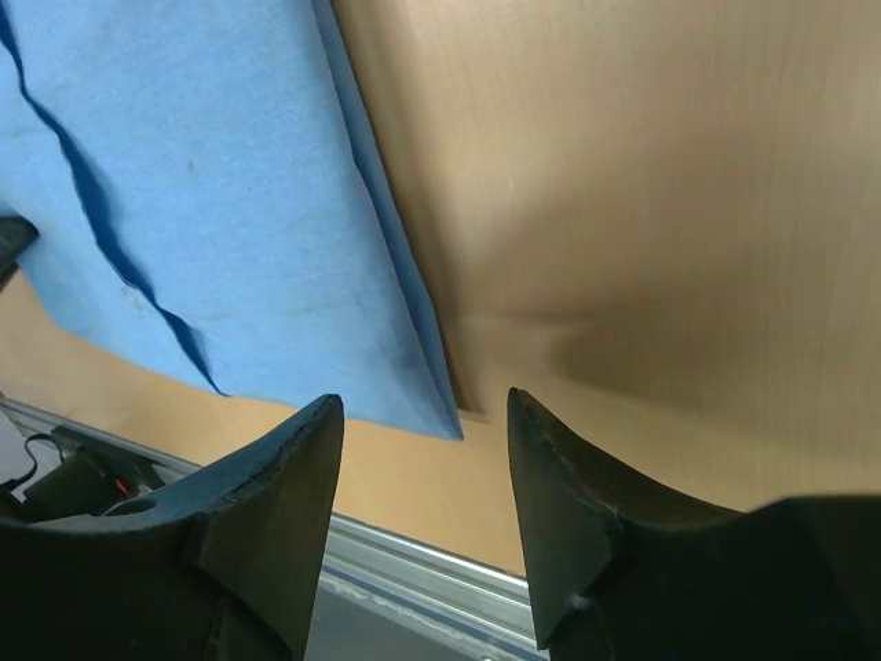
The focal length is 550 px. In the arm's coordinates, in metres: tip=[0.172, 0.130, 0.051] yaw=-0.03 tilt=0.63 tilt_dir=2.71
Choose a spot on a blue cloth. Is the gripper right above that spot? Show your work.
Blue cloth: pixel (190, 164)
Going straight down, the gripper lands at: (479, 348)
Error right in the picture ≈ -0.089 m
Error up in the picture ≈ 0.049 m
Picture right, in the arm's axes = (cos(yaw), sin(yaw)) = (cos(-0.03), sin(-0.03)) = (1.000, -0.030)
Picture up, in the arm's axes = (-sin(yaw), cos(yaw)) = (0.030, 1.000)
Move = error right × picture right + error up × picture up = -0.089 × (1.000, -0.030) + 0.049 × (0.030, 1.000) = (-0.088, 0.052) m
New position = tip + move = (0.172, 0.130) + (-0.088, 0.052) = (0.084, 0.182) m
Distance to move = √((-0.088)² + 0.052²) = 0.102 m
Lined up (within 0.02 m)? 0.102 ≥ 0.02, so no
